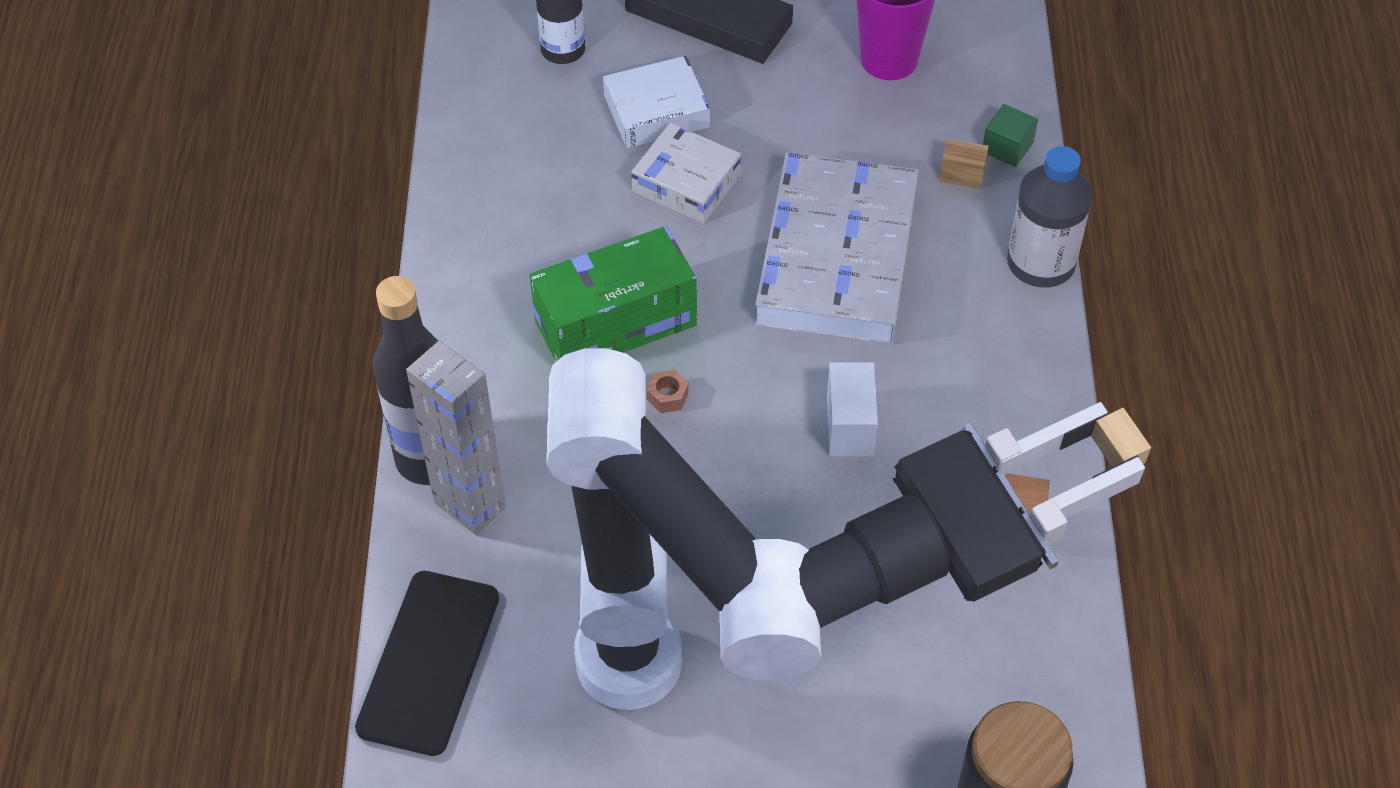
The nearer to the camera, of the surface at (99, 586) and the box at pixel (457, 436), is the box at pixel (457, 436).
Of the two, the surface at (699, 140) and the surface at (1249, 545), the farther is the surface at (1249, 545).
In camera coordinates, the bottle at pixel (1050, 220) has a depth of 1.80m.
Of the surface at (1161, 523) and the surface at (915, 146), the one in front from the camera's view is the surface at (915, 146).
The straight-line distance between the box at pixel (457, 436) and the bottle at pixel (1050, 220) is 0.56m.
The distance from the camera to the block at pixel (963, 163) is 1.92m.
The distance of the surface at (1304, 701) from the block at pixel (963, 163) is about 0.95m.
